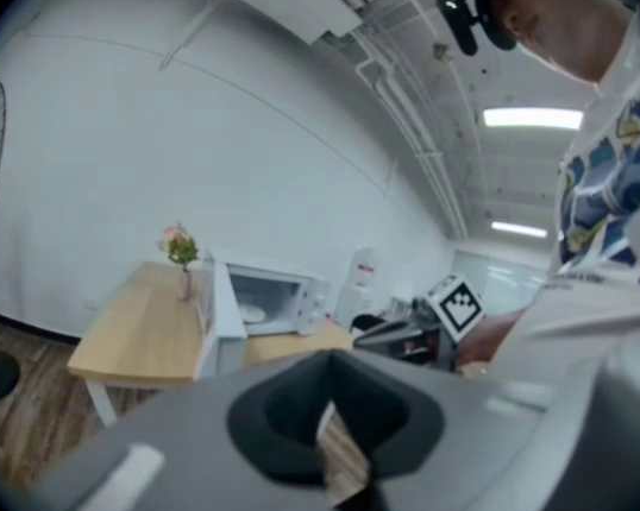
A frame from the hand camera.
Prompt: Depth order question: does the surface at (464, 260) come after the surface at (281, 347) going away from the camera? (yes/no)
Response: yes

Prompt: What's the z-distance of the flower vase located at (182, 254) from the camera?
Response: 60 centimeters

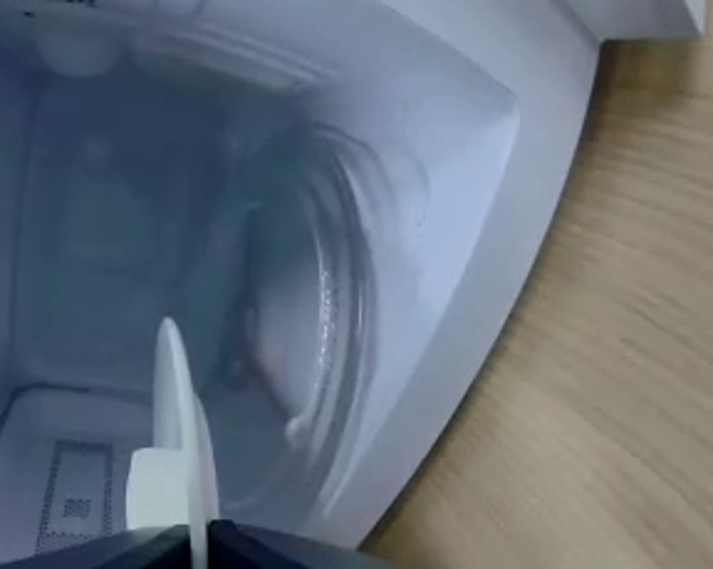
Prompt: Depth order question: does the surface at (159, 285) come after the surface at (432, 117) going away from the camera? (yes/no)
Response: yes

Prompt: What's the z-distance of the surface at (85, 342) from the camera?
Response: 29 centimeters

